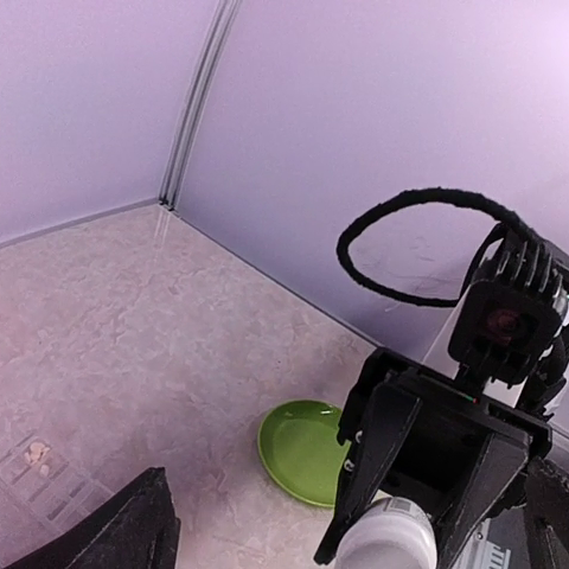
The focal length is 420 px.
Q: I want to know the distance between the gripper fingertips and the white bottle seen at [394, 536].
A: 2.8 cm
